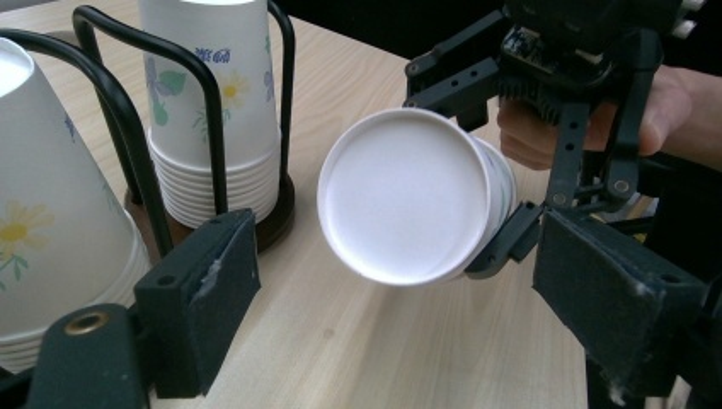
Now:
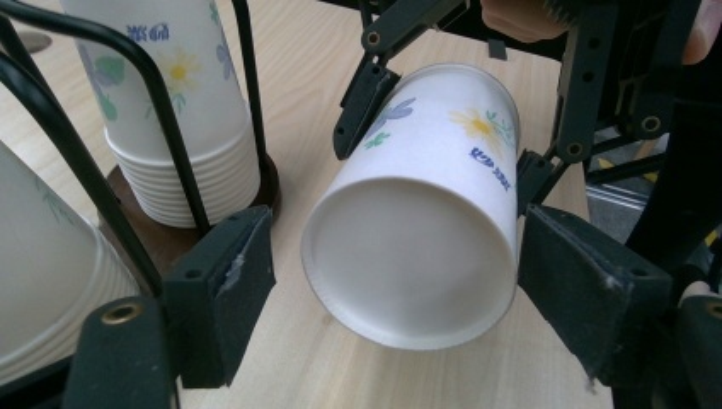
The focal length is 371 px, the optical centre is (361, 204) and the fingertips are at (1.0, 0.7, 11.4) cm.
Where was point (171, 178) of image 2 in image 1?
[205, 183]
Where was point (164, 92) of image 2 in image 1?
[219, 108]
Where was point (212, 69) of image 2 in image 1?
[257, 91]
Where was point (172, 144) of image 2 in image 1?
[214, 152]
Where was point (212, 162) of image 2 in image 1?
[243, 173]
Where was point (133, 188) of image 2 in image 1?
[165, 188]
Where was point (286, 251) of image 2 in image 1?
[295, 264]
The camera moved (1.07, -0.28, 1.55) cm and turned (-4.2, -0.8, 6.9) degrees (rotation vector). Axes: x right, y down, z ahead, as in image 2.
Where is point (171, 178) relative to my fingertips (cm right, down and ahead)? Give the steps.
In image 1: (205, 183)
Lens distortion: small
Without the rotation = (205, 183) rotated by (4.2, 0.8, -6.9) degrees = (207, 174)
Parallax in x = 207 - 171 = 36 px
Pixels from centre = 207 - 361 = -154 px
Depth = (focal length * move right - pixels from centre * move ahead) / parallax = (371 * 1.07 - (-154) * 1.55) / 36 = (396.97 - (-238.7)) / 36 = 635.67 / 36 = 17.7 cm
Right of the camera = (x - centre x) * depth / focal length = (171 - 361) * 17.7 / 371 = -9.1 cm
Down from the camera = (y - centre y) * depth / focal length = (178 - 204) * 17.7 / 371 = -1.2 cm
Offset = (right, down, depth) - fingertips = (-9.1, -1.2, 17.7) - (1.0, 0.7, 11.4) = (-10.1, -1.9, 6.3) cm
If I closed now, would that point be between the fingertips? no
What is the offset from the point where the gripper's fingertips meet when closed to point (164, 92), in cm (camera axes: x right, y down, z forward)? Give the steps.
In image 1: (219, 108)
Lens distortion: small
Without the rotation = (219, 108) rotated by (4.2, 0.8, -6.9) degrees = (210, 97)
Parallax in x = 210 - 164 = 46 px
Pixels from centre = 210 - 361 = -151 px
Depth = (focal length * move right - pixels from centre * move ahead) / parallax = (371 * 1.07 - (-151) * 1.55) / 46 = (396.97 - (-234.05)) / 46 = 631.02 / 46 = 13.7 cm
Right of the camera = (x - centre x) * depth / focal length = (164 - 361) * 13.7 / 371 = -7.3 cm
Down from the camera = (y - centre y) * depth / focal length = (92 - 204) * 13.7 / 371 = -4.1 cm
Offset = (right, down, depth) - fingertips = (-7.3, -4.1, 13.7) - (1.0, 0.7, 11.4) = (-8.3, -4.8, 2.3) cm
If I closed now, would that point be between the fingertips? no
